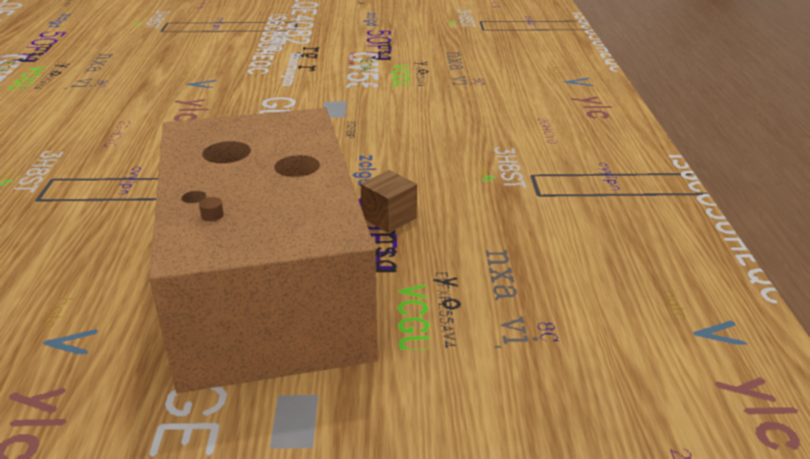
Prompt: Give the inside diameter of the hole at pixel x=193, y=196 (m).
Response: Approximately 0.011 metres

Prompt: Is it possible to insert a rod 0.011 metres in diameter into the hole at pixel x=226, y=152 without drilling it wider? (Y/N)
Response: Y

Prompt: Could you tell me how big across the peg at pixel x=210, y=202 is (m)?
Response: Approximately 0.010 metres

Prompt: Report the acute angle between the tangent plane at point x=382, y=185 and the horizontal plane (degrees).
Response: Approximately 0 deg

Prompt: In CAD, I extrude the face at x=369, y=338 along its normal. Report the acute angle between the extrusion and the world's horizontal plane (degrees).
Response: Approximately 0 deg

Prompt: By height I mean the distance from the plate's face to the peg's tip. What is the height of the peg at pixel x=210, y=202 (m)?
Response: Approximately 0.007 metres

